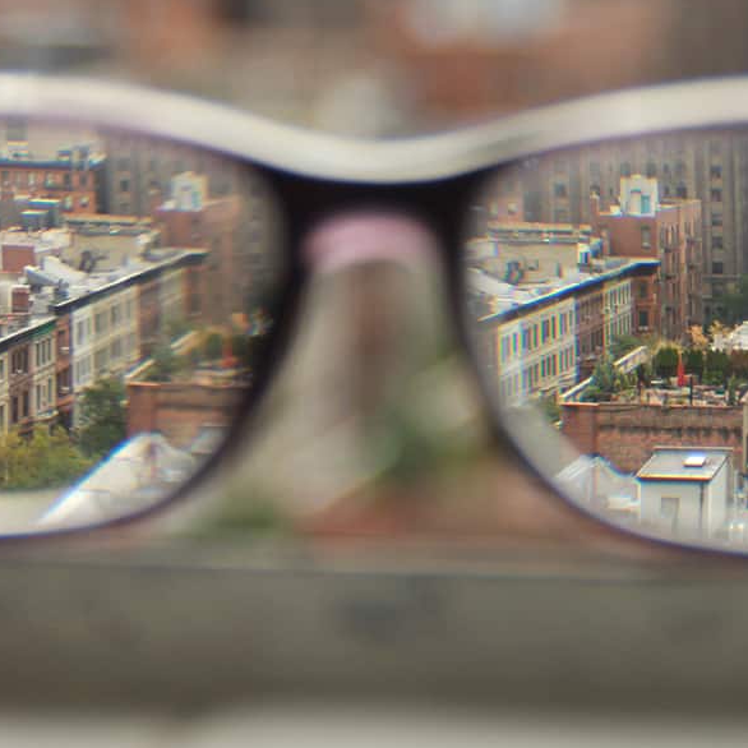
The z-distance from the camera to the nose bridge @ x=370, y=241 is 17.4 cm.
